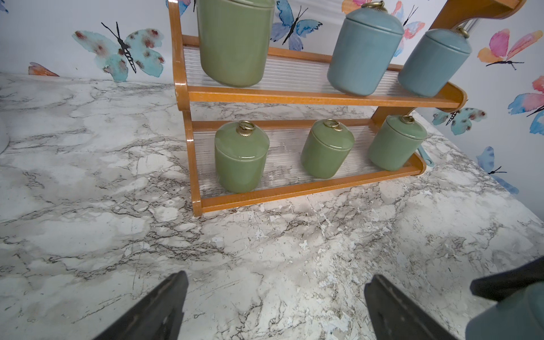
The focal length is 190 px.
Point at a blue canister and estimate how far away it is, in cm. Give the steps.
Position in the image: (442, 50)
Edge pixels: (416, 45), (454, 73)
Size in pixels = √((454 − 416)² + (73 − 45)²) = 47 px
True size ≈ 7.4 cm
Distance = focal length × true size ÷ size in pixels = 190 × 7.4 ÷ 47 = 29.9 cm
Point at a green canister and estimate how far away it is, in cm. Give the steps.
Position in the image: (329, 140)
Edge pixels: (307, 138), (344, 159)
Size in pixels = √((344 − 307)² + (159 − 138)²) = 43 px
True size ≈ 7.0 cm
Distance = focal length × true size ÷ size in pixels = 190 × 7.0 ÷ 43 = 30.9 cm
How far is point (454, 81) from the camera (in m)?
0.652
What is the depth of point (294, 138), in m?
0.428
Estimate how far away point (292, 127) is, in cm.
44.3
